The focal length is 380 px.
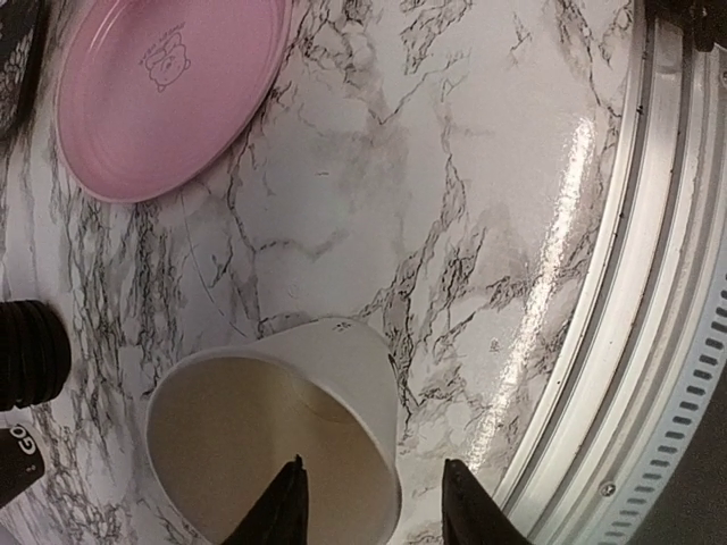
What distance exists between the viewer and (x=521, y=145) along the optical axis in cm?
17.9

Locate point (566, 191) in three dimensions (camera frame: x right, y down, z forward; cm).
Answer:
(10.1, -4.6, 17.8)

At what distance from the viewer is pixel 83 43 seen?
0.651ft

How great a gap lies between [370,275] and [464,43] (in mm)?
138

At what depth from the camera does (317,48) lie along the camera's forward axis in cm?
19.1

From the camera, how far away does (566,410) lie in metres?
0.193

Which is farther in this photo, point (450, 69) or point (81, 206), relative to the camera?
point (81, 206)

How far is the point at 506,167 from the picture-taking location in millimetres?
182

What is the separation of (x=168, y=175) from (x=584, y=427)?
292 mm

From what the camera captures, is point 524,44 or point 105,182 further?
point 105,182

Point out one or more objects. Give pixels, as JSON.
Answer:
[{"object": "white paper cup", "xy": [273, 432]}]

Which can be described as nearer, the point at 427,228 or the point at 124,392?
the point at 427,228

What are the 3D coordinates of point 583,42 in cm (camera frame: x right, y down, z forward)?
(11.9, -13.3, 16.4)

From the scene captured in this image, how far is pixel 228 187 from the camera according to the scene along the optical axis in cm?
21.0

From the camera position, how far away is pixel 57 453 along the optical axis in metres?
0.286

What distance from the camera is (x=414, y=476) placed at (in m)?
0.212

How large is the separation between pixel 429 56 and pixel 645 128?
129mm

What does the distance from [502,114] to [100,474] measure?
0.435 m
